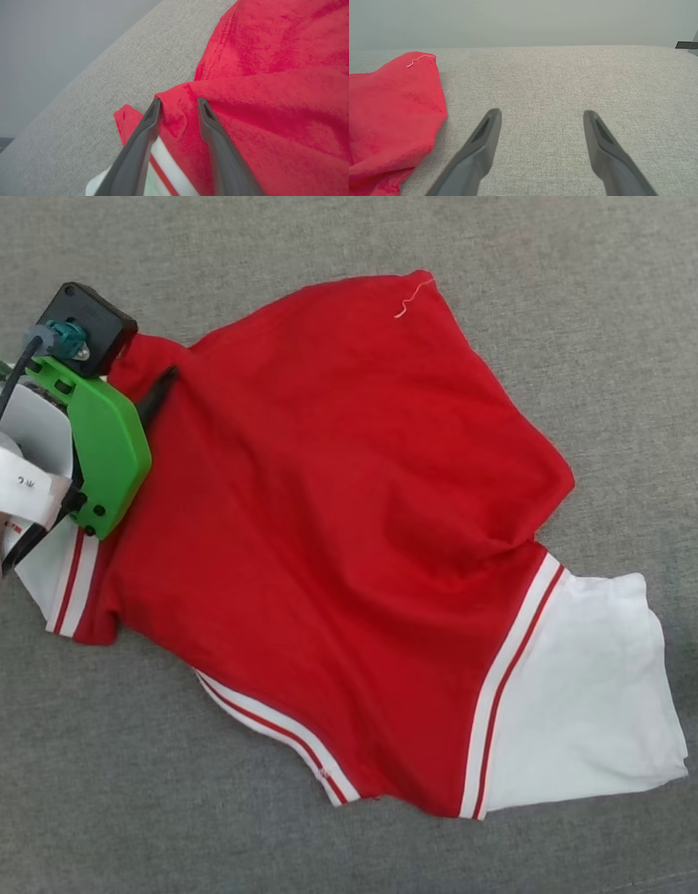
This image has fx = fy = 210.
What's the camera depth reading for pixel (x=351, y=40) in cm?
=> It's 66 cm away.
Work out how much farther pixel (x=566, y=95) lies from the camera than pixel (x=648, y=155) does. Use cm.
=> My estimate is 7 cm.
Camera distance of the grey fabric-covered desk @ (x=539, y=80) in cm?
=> About 27 cm from the camera.
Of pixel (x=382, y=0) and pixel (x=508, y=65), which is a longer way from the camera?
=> I think pixel (x=382, y=0).
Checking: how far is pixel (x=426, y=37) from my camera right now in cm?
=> Pixel (x=426, y=37) sits about 61 cm away.
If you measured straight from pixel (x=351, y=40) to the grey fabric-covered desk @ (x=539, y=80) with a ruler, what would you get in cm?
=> About 70 cm, straight-line.
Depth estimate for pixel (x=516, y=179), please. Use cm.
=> That's 17 cm.
